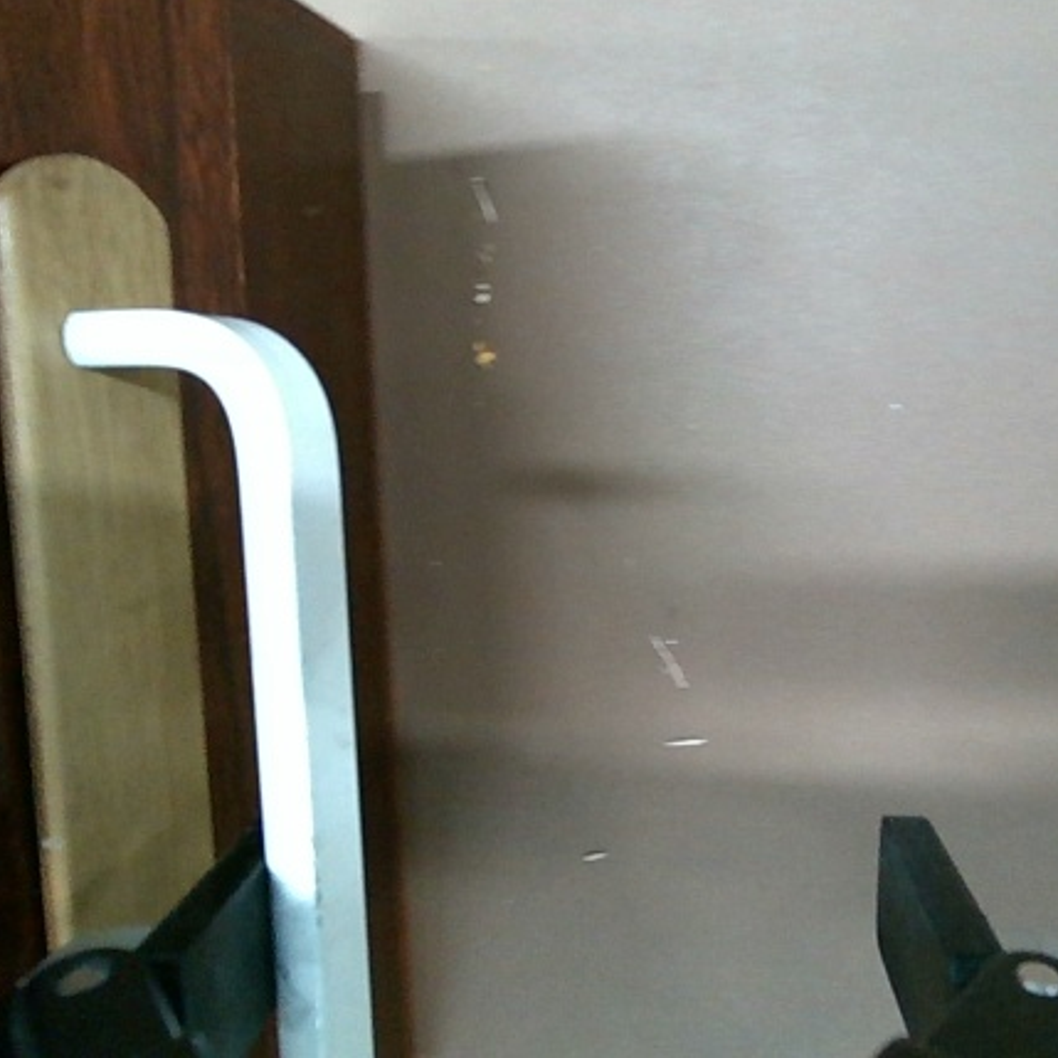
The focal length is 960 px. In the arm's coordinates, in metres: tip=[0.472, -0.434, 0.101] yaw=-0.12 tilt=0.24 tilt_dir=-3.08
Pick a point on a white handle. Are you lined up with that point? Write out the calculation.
White handle: pixel (297, 691)
Spot straight below the gripper: (718, 645)
Offset right in the picture: about -0.026 m
Offset up in the picture: about 0.041 m (as if seen from straight overhead; perspective puts the point's pixel below the landing spot)
Picture right, in the arm's axes = (cos(yaw), sin(yaw)) = (cos(-0.12), sin(-0.12)) = (0.993, -0.120)
Picture up, in the arm's axes = (-sin(yaw), cos(yaw)) = (0.120, 0.993)
Move = offset right * picture right + offset up * picture up = -0.026 * (0.993, -0.120) + 0.041 * (0.120, 0.993) = (-0.021, 0.044) m
Target = tip + move = (0.472, -0.434) + (-0.021, 0.044) = (0.451, -0.390) m
Length of the move = sqrt((-0.021)^2 + 0.044^2) = 0.049 m
Lined up (within 0.02 m)? 0.049 >= 0.02, so no
